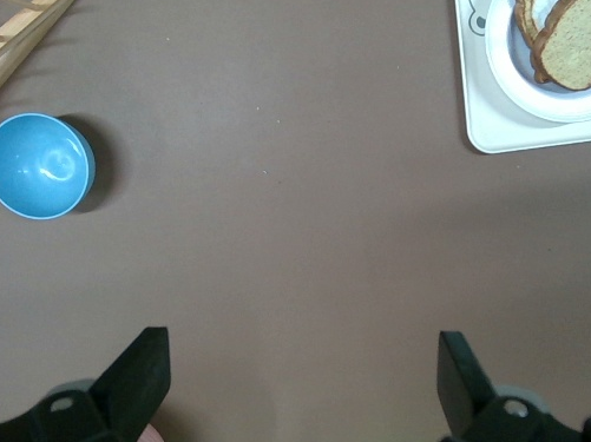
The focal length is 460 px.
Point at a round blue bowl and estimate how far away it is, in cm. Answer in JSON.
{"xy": [35, 164], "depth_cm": 61.7}
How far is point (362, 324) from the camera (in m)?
0.65
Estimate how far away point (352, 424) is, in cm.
67.2
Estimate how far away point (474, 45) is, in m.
0.60
